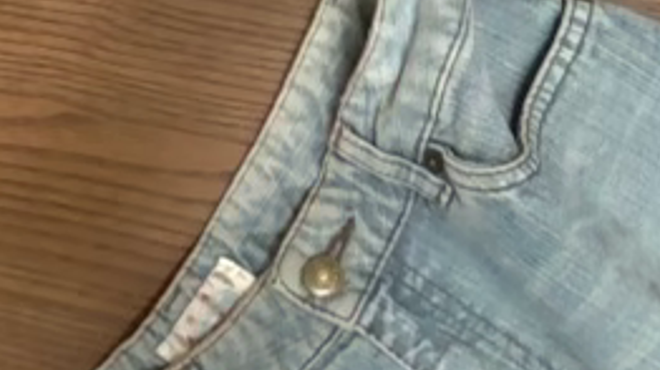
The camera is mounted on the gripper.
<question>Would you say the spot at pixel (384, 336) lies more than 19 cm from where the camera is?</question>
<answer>yes</answer>
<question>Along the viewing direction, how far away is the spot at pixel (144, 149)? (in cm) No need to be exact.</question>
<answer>approximately 35 cm</answer>
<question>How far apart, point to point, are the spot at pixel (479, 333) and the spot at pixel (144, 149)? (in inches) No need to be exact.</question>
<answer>approximately 6 in</answer>
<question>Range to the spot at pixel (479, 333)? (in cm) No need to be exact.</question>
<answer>approximately 35 cm</answer>
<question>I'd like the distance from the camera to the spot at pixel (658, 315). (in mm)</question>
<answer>approximately 359 mm</answer>
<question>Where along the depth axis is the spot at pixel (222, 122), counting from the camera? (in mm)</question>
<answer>approximately 350 mm</answer>
